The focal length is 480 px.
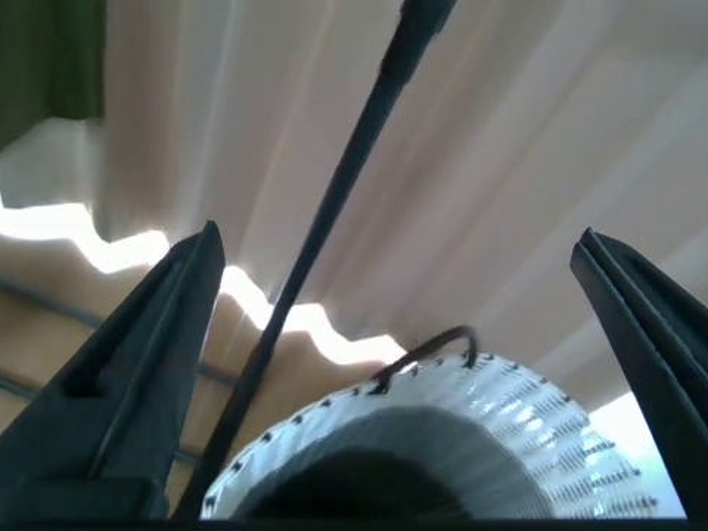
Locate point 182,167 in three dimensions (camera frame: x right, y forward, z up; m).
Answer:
(-0.280, 0.789, 0.161)

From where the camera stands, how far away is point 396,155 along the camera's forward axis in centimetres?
72.2

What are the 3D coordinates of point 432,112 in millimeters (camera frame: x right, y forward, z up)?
(110, 659, 212)

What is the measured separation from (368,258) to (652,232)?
47.4 cm

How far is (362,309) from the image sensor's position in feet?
3.318

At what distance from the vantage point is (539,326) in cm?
91.8

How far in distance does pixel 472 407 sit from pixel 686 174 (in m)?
0.452

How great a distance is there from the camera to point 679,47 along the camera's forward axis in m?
0.551

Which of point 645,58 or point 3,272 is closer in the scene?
point 645,58

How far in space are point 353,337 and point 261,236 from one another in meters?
0.293

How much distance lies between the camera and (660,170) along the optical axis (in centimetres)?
67.0

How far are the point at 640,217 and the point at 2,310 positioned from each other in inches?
39.61

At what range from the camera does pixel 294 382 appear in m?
0.917

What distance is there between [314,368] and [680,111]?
730 mm

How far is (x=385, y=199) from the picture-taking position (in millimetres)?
789

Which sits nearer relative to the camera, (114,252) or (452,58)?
(452,58)

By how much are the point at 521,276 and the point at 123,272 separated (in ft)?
2.371

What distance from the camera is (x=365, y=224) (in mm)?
841

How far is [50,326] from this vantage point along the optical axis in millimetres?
775

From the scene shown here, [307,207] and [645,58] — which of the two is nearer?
[645,58]

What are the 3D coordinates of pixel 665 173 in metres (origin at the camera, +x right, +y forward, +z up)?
(0.450, 0.670, 0.133)
